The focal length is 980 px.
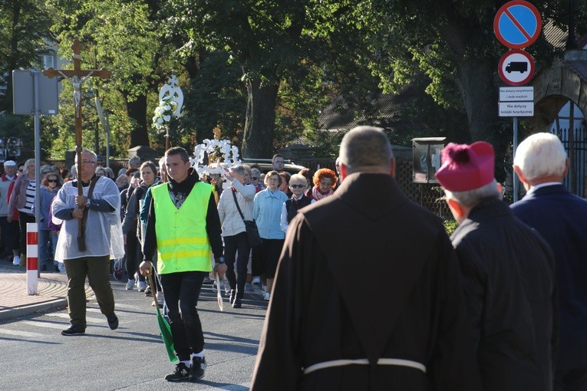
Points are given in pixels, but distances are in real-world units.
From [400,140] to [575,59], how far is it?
2125 centimetres

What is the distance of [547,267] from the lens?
13.1 feet

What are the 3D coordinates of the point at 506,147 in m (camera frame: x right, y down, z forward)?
(3.99, -0.90, 18.33)

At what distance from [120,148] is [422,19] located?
33.6 metres

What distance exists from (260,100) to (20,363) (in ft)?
65.3

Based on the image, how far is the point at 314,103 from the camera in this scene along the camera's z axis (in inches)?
1543

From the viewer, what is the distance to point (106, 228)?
33.9 ft

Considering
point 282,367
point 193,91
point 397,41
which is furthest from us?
point 193,91

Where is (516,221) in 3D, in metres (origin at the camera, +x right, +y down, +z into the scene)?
(0.92, 0.11, 4.00)

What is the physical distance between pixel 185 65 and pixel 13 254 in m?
23.0

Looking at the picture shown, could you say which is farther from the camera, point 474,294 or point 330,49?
point 330,49

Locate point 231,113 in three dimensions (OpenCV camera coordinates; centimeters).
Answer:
(-237, -312, 3722)

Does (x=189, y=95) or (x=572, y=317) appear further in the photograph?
(x=189, y=95)

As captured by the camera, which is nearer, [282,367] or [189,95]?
[282,367]

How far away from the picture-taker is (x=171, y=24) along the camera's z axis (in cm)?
2744

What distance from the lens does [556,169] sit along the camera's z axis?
464cm

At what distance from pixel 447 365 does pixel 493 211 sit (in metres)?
0.75

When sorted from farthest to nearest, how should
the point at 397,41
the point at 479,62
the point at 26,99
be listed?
the point at 397,41 > the point at 479,62 > the point at 26,99

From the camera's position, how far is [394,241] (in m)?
3.50

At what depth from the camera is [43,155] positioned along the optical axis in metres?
46.7

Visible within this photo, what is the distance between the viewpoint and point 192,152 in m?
44.3

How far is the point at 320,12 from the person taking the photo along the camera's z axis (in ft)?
91.2

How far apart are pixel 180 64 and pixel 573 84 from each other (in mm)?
29487
